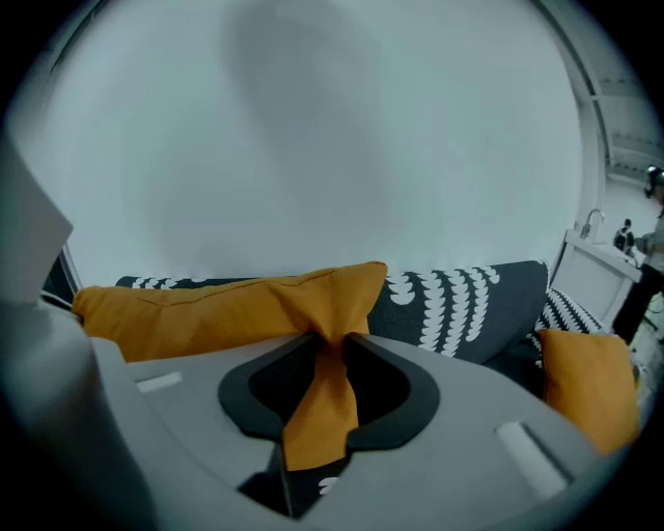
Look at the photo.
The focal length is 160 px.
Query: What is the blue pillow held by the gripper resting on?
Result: The pillow in the gripper is mustard yellow, not blue.
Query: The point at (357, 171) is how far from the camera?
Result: 23.5 cm
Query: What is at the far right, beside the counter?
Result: A person
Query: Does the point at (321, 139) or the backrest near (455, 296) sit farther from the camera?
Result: the backrest near (455, 296)
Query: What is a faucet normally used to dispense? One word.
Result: Water
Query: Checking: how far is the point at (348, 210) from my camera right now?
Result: 25.9 cm
